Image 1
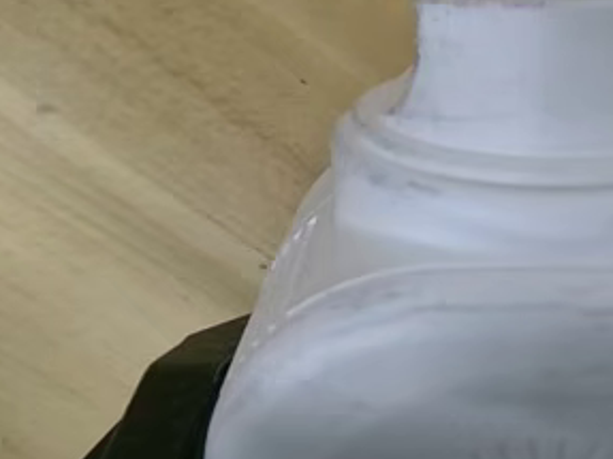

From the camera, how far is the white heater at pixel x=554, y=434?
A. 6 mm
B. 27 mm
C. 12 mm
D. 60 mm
D
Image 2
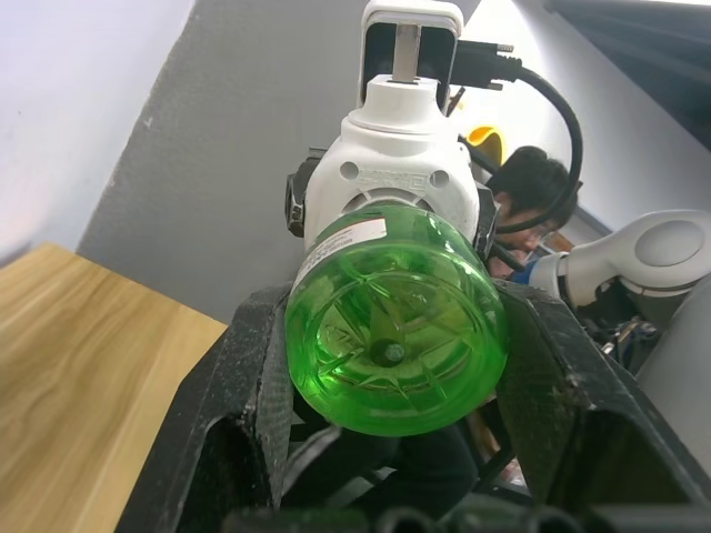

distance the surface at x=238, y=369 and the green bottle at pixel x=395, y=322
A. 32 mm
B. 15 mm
A
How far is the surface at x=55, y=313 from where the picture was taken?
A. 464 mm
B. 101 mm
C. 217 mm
A
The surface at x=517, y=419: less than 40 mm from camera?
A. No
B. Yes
A
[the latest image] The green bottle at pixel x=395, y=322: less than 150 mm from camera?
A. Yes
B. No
A
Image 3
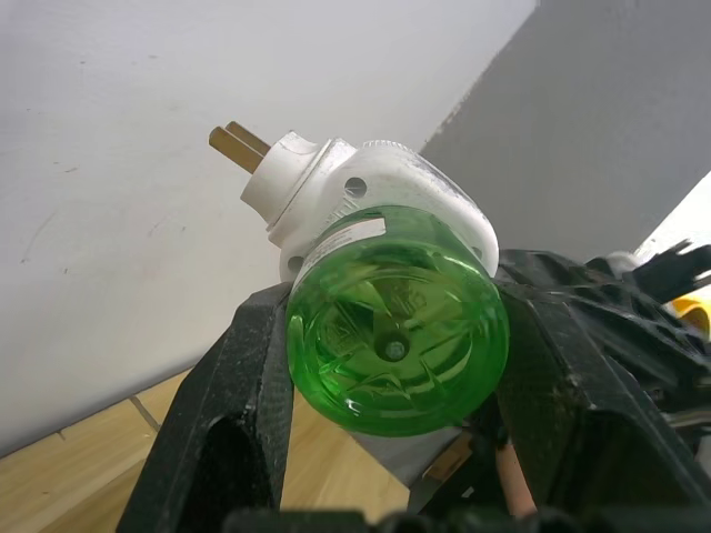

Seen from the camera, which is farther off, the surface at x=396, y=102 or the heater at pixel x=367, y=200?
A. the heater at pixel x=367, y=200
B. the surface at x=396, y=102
B
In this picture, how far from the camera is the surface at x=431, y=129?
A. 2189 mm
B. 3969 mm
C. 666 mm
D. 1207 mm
C
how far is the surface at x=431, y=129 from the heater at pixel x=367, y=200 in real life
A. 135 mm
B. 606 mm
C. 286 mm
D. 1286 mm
B
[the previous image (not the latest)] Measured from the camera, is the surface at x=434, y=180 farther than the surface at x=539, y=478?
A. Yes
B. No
A
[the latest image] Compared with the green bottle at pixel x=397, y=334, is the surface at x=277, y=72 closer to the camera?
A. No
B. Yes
A
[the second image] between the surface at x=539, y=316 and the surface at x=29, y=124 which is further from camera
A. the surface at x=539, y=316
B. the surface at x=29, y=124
B
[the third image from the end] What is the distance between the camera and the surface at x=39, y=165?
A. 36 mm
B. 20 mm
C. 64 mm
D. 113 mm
D
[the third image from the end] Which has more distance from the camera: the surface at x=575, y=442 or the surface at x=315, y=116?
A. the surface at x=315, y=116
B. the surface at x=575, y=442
A
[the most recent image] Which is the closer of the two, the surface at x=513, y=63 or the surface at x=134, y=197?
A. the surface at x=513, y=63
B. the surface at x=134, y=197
B
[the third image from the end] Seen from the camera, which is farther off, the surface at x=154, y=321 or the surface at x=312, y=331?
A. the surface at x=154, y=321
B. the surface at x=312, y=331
A
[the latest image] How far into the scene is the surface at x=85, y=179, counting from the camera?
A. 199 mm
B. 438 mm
A
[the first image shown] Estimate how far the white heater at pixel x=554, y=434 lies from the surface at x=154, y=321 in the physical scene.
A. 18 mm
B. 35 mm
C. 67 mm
C
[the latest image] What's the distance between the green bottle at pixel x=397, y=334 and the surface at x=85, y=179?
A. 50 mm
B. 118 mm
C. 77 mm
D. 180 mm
D
